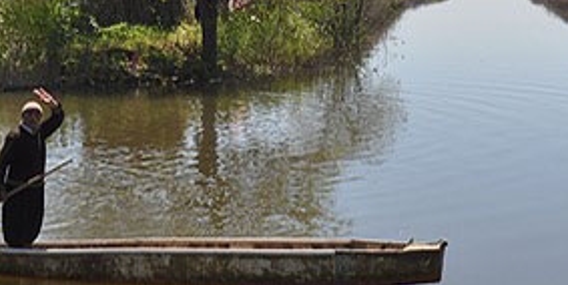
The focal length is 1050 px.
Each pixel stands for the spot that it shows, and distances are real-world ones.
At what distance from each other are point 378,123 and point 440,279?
10764mm

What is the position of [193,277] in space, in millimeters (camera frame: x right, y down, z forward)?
(-858, 1288, 9949)

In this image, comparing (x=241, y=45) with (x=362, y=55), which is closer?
(x=241, y=45)

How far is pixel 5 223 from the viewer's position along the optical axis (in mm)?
10396

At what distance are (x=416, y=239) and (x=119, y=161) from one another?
6.05 metres

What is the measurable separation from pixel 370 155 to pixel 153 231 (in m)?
5.68

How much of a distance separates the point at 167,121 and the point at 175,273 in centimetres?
1101

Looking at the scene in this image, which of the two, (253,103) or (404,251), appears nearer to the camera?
(404,251)

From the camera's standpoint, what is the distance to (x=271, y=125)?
66.7 feet

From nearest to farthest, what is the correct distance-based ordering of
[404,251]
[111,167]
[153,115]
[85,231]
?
[404,251], [85,231], [111,167], [153,115]

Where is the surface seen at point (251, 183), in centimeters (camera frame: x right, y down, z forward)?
(-46, 59, 1504)

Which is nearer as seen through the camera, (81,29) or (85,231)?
(85,231)

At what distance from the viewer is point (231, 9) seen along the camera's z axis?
94.3 ft

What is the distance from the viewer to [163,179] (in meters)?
15.2

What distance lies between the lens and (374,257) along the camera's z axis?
9.61 metres

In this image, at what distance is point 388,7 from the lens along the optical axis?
4762cm

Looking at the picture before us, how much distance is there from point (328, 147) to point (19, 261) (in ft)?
27.8

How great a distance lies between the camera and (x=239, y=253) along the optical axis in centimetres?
978

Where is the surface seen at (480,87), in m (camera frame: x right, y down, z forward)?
(4.90, -1.37, 26.05)

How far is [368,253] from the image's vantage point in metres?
9.61

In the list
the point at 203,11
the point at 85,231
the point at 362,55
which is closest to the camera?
the point at 85,231

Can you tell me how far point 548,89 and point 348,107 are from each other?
19.8 feet

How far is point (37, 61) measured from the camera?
2477 cm
